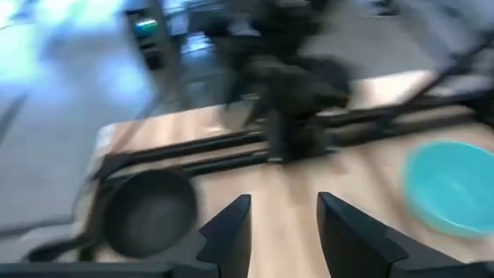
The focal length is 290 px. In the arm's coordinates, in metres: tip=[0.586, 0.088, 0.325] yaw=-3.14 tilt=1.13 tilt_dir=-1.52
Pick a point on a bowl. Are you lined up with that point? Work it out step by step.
Bowl: at (465, 191)
Going straight down, the gripper lands: below the image
Gap right in the image ~ 0.274 m
Gap up in the image ~ 0.204 m
Image right, in the arm's axes = (cos(yaw), sin(yaw)) = (cos(-3.14), sin(-3.14)) = (-1.000, -0.002)
Image up, in the arm's axes = (-sin(yaw), cos(yaw)) = (0.002, -1.000)
Move = gap right * image right + gap up * image up = 0.274 * (-1.000, -0.002) + 0.204 * (0.002, -1.000) = (-0.274, -0.205) m
New position = tip + move = (0.586, 0.088) + (-0.274, -0.205) = (0.312, -0.117) m
Length of the move = sqrt((-0.274)**2 + (-0.205)**2) = 0.342 m
Lined up (within 0.02 m)? 0.342 >= 0.02, so no
